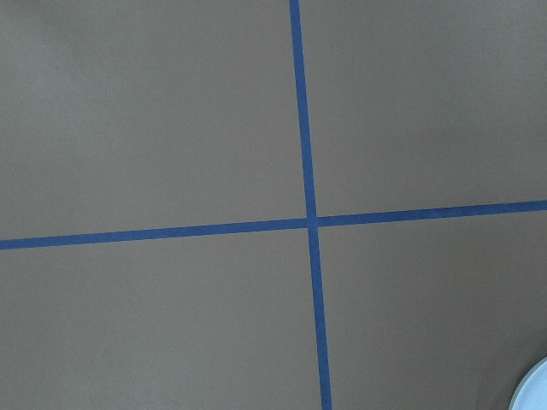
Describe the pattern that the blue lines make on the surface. Two straight blue lines cross each other and divide the surface into four sections.
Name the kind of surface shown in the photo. A flat, plain grey surface
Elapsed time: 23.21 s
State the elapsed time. The elapsed time is 23.21 s.
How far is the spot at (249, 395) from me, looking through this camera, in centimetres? 39.5 cm
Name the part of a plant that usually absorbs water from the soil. The roots usually absorb water from the soil.
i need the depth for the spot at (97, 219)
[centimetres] 41.3 cm
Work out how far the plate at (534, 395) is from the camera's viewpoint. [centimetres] 37.0 cm
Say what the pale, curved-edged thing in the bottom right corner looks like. Part of a round, pale object, possibly a plate
